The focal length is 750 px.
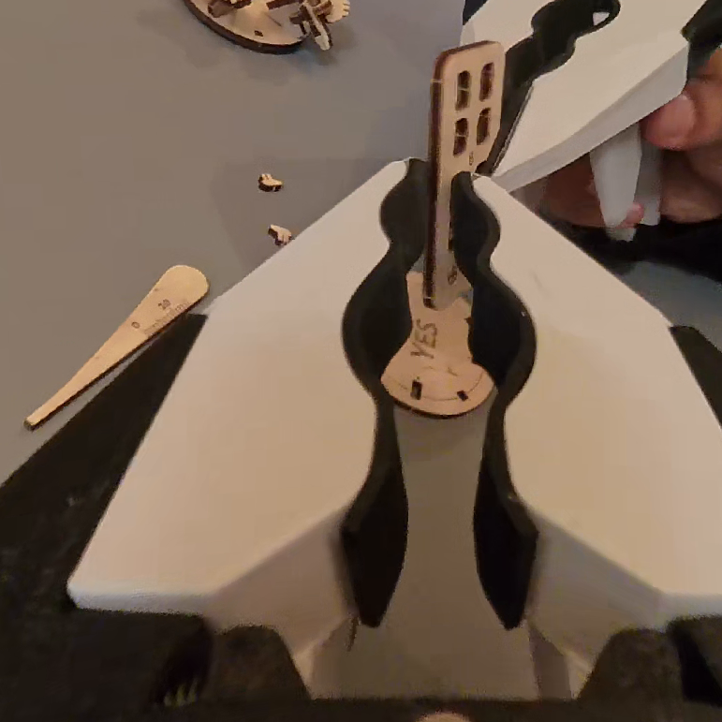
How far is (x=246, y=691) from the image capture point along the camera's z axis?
0.06m

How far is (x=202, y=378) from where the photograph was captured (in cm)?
9.0

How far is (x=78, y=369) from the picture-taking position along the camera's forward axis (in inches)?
7.41

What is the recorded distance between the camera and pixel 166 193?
8.92 inches
